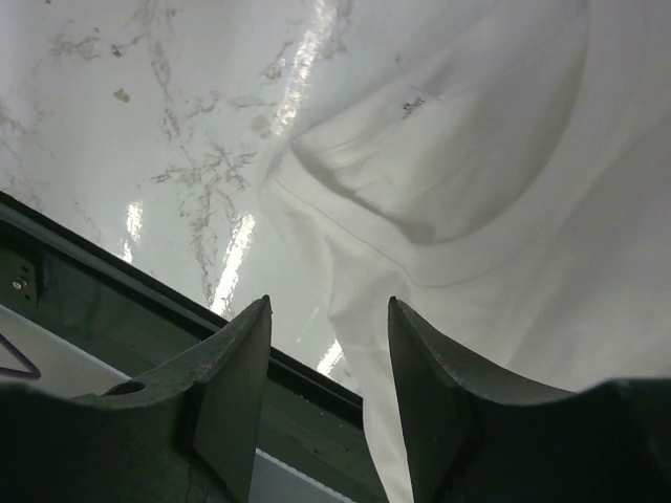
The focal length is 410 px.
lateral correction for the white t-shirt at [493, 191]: Right.
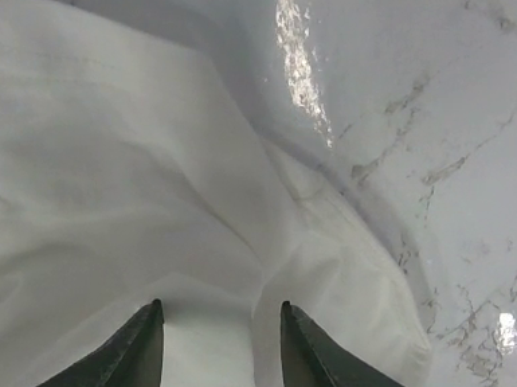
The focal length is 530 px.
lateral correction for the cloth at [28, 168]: Left.
